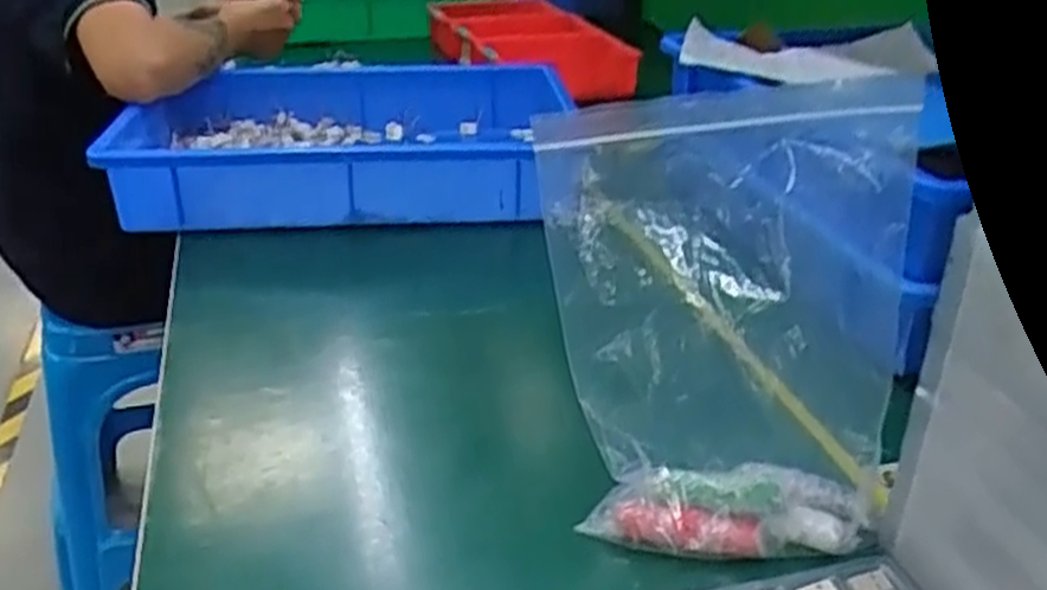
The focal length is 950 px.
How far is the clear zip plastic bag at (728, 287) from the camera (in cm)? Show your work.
Edge pixels: (731, 90), (728, 559)
True span ≈ 22.8 cm
Apparent span = √((731 − 728)² + (559 − 90)²) = 469 px
Distance from the camera = focal length × true span ÷ apparent span = 950 × 22.8 ÷ 469 = 46.2 cm
